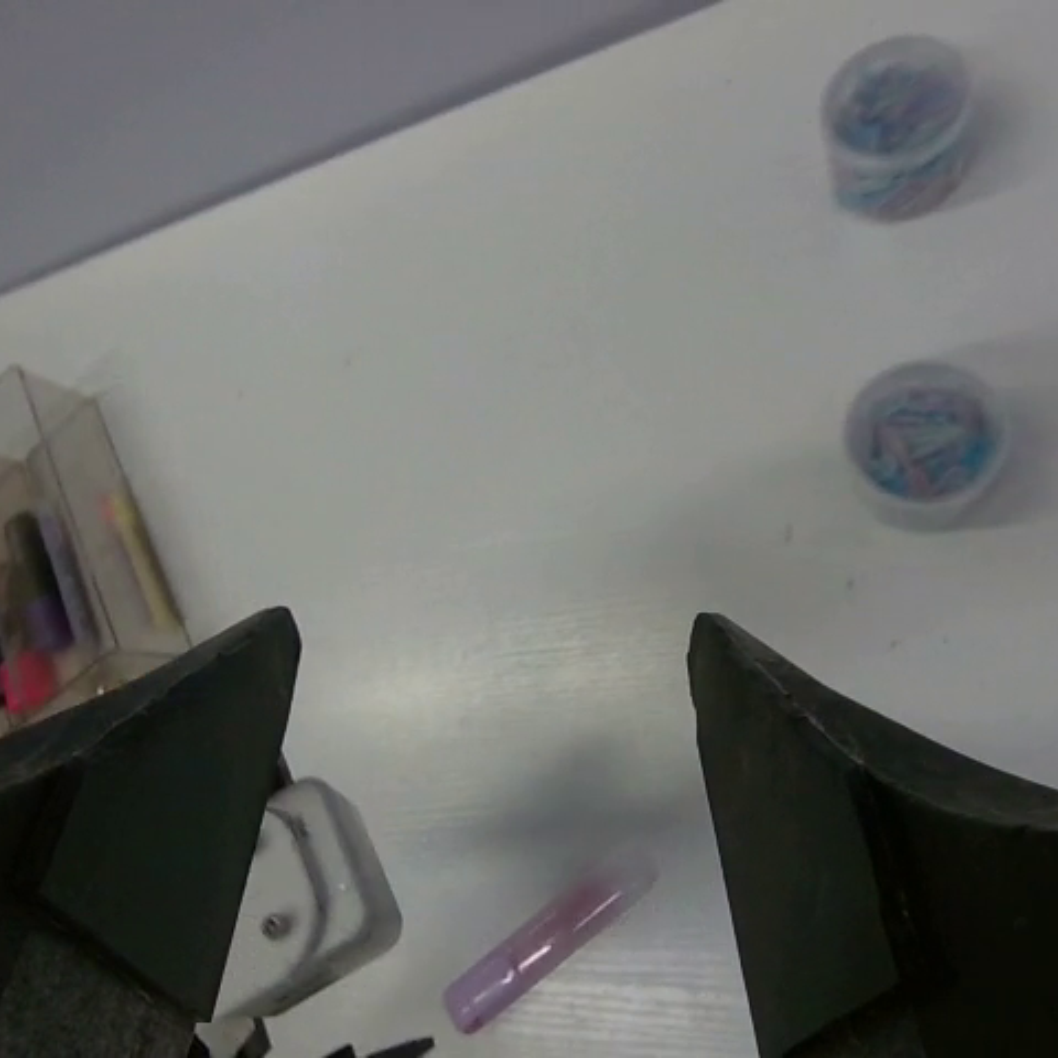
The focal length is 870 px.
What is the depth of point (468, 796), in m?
0.43
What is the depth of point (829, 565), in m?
0.39
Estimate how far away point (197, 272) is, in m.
0.59
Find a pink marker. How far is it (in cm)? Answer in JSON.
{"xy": [613, 887], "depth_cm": 39.7}
